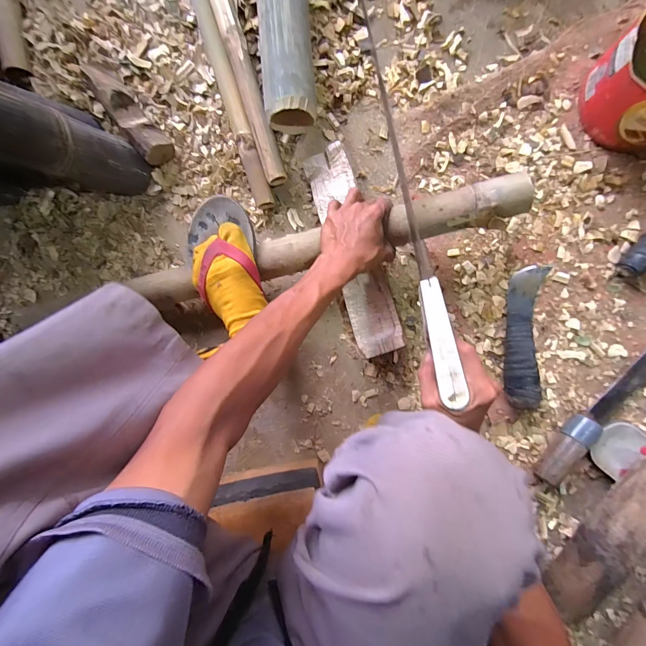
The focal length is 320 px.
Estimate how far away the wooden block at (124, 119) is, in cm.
50.2
